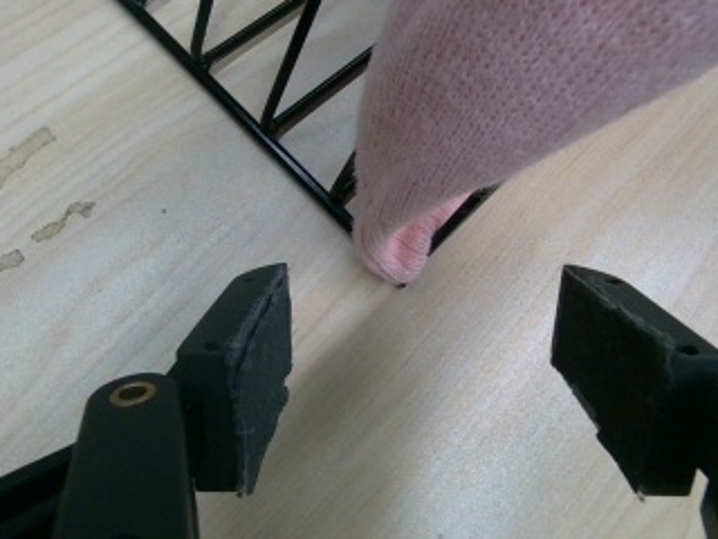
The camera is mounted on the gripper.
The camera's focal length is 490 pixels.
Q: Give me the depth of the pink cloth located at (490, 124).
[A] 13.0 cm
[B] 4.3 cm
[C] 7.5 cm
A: C
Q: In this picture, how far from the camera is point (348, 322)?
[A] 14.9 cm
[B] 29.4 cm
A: A
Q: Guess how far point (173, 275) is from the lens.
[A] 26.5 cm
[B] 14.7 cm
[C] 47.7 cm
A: B
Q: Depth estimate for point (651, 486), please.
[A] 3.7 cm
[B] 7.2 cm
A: B
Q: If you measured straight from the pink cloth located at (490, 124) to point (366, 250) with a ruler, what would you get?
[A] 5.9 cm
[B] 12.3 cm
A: A
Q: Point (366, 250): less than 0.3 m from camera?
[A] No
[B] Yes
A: B
